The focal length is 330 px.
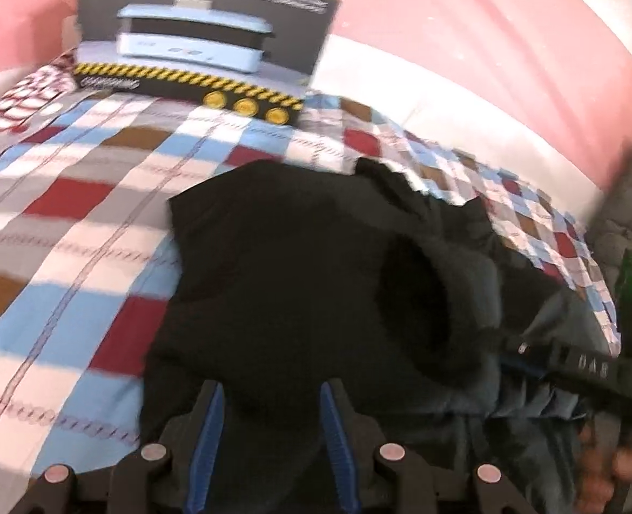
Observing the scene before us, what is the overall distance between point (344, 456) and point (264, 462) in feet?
0.323

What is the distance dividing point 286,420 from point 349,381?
0.043 m

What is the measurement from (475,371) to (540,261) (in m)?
0.533

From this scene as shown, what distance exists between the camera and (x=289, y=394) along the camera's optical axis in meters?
0.171

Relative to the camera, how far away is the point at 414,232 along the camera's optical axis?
1.152 feet

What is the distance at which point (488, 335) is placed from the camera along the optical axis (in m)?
0.220

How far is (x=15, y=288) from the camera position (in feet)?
0.582

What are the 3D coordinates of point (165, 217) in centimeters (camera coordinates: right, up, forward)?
(-14.3, 4.1, 29.6)

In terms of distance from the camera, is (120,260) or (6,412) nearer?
(6,412)

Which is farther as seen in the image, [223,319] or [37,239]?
[37,239]

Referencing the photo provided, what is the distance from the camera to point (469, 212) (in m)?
0.414

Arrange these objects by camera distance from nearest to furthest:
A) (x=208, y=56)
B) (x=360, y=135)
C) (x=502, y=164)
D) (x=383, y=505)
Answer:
1. (x=383, y=505)
2. (x=208, y=56)
3. (x=360, y=135)
4. (x=502, y=164)

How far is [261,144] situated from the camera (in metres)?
0.465

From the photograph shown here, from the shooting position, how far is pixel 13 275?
184 millimetres

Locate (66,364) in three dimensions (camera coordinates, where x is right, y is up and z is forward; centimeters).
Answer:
(-16.1, -6.6, 16.2)

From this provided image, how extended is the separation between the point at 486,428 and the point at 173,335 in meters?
0.248

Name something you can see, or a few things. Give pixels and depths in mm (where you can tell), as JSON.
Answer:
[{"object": "open sleeve cuff", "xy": [421, 304], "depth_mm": 237}, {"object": "large black padded jacket", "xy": [275, 276], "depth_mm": 204}, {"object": "pink wall", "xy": [464, 22]}]

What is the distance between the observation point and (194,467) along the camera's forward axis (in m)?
0.063
